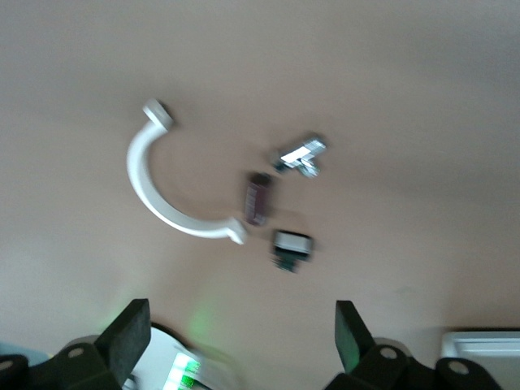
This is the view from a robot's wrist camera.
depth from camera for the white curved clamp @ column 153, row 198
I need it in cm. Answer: 41.2
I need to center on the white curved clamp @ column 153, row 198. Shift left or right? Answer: left
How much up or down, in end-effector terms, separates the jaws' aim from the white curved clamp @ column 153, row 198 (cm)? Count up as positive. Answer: 4.0
